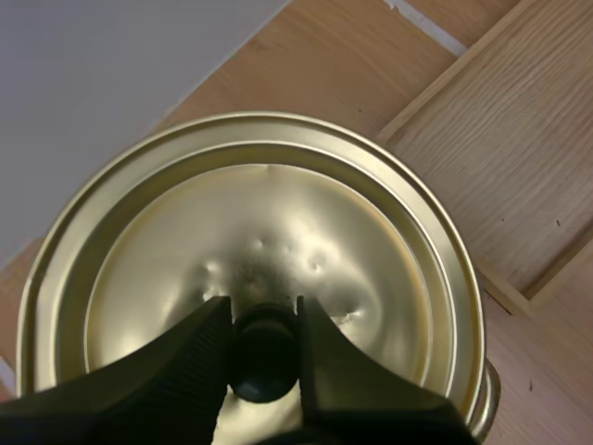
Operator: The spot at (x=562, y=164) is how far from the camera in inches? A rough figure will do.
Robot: 10
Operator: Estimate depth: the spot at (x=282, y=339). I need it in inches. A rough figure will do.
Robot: 5
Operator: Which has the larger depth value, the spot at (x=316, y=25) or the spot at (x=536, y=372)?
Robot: spot at (x=316, y=25)
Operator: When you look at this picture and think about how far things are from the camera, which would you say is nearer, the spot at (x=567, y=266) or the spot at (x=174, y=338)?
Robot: spot at (x=174, y=338)
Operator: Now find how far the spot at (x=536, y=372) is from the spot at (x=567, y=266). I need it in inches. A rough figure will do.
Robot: 3
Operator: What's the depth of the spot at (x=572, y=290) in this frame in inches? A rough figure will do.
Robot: 10
